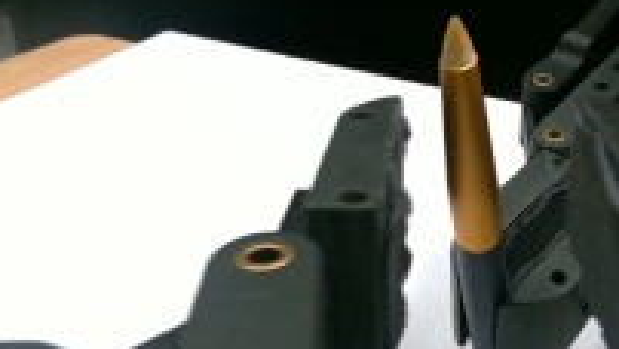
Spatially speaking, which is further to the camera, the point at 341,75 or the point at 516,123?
the point at 341,75

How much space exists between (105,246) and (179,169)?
8.3cm

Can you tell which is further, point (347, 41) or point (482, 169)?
point (347, 41)

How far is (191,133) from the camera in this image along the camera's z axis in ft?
1.581

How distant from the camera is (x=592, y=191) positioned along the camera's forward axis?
93mm

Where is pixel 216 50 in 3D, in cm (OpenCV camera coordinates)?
(-8.0, -11.1, 62.5)

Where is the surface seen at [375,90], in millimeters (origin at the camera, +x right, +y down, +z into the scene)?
(56, -70, 552)

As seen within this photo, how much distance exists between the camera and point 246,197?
41.0 cm

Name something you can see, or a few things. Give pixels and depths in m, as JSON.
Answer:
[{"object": "pen", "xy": [473, 182], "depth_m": 0.101}]

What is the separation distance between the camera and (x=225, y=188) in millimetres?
417

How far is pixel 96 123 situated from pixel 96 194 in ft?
0.309

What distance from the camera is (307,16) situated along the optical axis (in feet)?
3.884

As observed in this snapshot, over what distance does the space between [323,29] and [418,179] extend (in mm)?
793

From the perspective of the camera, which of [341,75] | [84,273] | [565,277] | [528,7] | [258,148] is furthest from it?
[528,7]

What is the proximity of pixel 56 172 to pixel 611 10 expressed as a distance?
348 millimetres

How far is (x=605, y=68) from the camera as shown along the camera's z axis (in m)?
0.167

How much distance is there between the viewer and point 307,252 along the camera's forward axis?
7.7cm

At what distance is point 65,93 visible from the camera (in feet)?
1.758
